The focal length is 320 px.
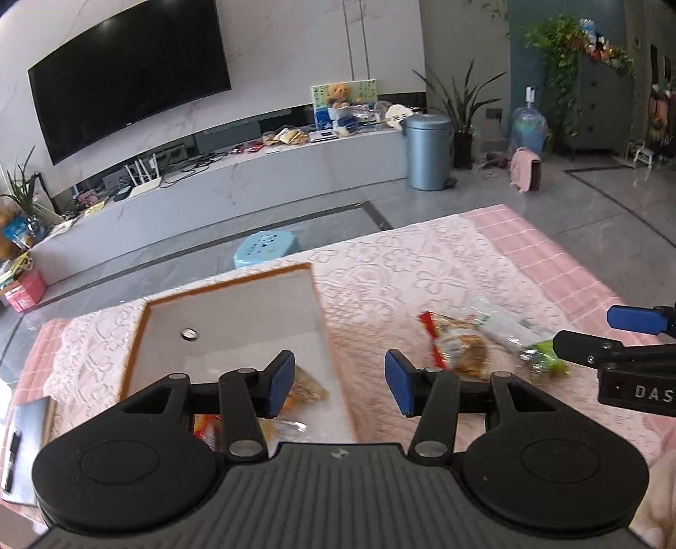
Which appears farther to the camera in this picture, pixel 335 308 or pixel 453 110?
pixel 453 110

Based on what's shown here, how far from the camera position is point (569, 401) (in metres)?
0.285

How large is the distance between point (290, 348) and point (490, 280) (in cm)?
32.4

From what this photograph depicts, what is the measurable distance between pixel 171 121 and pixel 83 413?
1.660 m

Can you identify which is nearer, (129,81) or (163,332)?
(163,332)

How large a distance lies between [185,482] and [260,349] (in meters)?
0.377

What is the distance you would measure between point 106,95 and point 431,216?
1.850 metres

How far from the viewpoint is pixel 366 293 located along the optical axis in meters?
0.478

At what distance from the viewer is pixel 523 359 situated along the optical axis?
1.123 ft

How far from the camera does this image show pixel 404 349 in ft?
1.276

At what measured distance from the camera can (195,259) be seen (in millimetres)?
1411

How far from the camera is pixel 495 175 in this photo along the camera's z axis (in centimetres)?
175.2

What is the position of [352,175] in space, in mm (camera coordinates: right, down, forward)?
(78, -606, 1700)

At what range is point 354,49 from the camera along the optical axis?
1.465 metres

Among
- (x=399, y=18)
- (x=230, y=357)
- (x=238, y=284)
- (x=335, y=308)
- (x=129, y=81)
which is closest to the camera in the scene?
(x=238, y=284)

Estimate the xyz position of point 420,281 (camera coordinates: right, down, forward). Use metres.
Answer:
(0.128, -0.003, 0.484)

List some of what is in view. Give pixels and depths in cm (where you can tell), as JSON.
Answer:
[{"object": "grey bin", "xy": [427, 152], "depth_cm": 151.3}, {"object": "light blue stool", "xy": [265, 249], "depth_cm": 108.5}, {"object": "pen", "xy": [13, 446]}, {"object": "orange-walled box", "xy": [282, 310], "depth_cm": 38.7}]

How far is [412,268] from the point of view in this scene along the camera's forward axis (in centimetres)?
51.2
